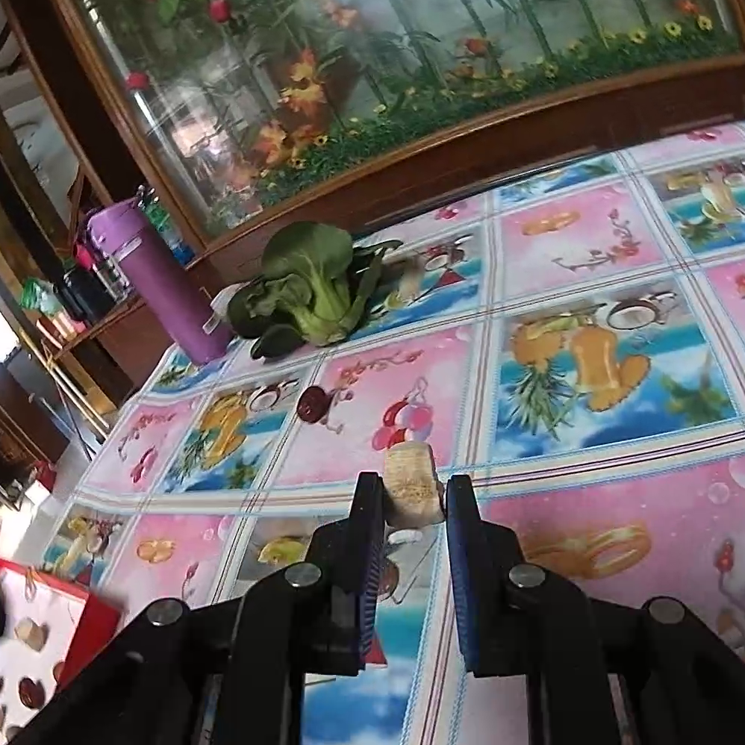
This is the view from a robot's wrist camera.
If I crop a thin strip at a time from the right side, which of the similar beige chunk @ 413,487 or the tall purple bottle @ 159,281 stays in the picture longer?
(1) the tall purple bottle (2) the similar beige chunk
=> 1
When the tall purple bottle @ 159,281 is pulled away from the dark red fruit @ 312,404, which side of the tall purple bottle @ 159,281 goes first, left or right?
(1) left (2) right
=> 1
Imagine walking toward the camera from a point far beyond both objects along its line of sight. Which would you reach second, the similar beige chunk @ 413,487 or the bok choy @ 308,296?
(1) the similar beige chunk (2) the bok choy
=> 1
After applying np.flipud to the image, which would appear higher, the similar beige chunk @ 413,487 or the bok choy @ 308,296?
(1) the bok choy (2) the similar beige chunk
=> 2
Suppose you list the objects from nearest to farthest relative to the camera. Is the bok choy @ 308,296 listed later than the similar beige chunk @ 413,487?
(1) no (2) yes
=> 2
